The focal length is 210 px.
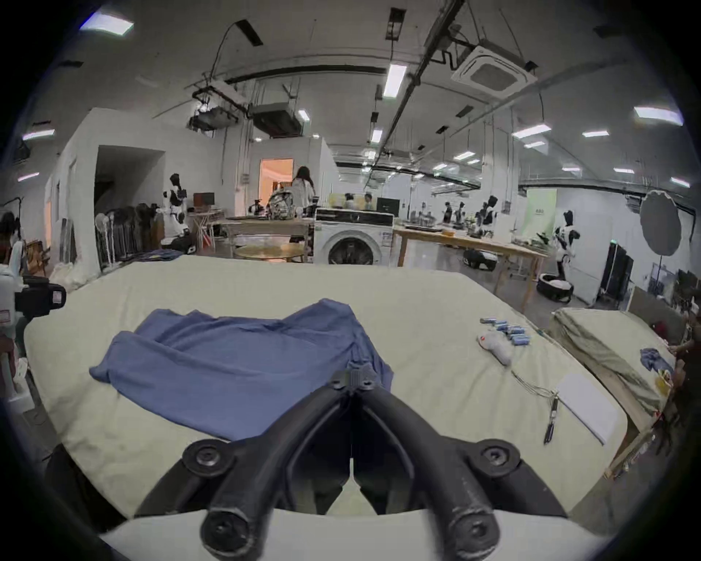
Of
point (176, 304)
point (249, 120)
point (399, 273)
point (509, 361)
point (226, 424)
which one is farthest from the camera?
point (249, 120)

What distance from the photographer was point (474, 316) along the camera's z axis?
0.61m

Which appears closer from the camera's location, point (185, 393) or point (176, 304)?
point (185, 393)

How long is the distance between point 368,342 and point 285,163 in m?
6.75

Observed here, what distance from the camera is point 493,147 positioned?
442.4 cm

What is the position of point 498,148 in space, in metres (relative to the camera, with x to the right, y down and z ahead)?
(4.490, -4.009, 4.401)

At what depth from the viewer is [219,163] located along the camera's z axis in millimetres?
4731

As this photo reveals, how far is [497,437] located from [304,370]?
37.2 centimetres

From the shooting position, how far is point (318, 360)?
394 mm

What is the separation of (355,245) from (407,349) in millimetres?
1195

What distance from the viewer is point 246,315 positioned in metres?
0.53

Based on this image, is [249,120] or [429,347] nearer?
[429,347]

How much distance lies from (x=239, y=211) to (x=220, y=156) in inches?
72.98

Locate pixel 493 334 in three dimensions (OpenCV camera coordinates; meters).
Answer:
(0.373, 0.141, 0.446)

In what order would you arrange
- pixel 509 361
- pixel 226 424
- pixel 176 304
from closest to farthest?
1. pixel 226 424
2. pixel 509 361
3. pixel 176 304

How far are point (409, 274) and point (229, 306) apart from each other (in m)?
0.80

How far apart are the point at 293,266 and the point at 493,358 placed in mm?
907

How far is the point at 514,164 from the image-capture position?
4.41 m

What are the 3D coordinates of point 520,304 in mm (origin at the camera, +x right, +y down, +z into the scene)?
(2278, 322, 2163)

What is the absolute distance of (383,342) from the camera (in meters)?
0.47

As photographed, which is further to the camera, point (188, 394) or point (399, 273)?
point (399, 273)

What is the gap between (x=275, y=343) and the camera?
429 millimetres

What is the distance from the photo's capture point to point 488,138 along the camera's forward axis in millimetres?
4541
